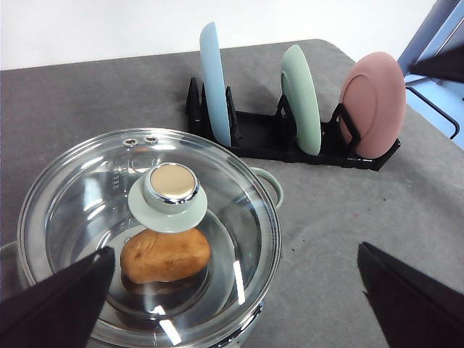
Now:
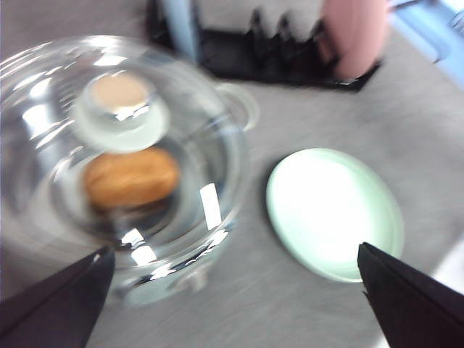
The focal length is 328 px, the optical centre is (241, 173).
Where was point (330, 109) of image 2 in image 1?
[352, 185]
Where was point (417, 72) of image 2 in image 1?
[435, 151]
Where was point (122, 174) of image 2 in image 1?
[162, 249]
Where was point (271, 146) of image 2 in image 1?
[296, 221]
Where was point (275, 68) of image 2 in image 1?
[300, 146]
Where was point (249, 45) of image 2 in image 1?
[275, 126]
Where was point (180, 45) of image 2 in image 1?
[216, 128]
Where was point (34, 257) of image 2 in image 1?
hidden
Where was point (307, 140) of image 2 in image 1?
[331, 215]
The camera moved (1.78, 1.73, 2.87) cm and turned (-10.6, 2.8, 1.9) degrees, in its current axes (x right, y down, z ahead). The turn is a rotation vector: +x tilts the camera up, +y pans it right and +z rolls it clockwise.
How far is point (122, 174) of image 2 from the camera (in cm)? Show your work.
Match in image 1: (162, 249)
Lens distortion: small
Without the rotation = (162, 249) rotated by (10.6, -2.8, -1.9) degrees = (149, 190)
Disparity in x = 149 - 122 = 27 px
Pixels from centre = 149 - 241 = -92 px
Depth = (focal length * move right - pixels from centre * move ahead) / disparity = (328 * 1.78 - (-92) * 2.87) / 27 = (583.84 - (-264.04)) / 27 = 847.88 / 27 = 31.4 cm
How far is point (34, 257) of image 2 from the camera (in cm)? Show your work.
Match in image 1: hidden, so can't triangulate
Estimated depth ≈ 23.2 cm
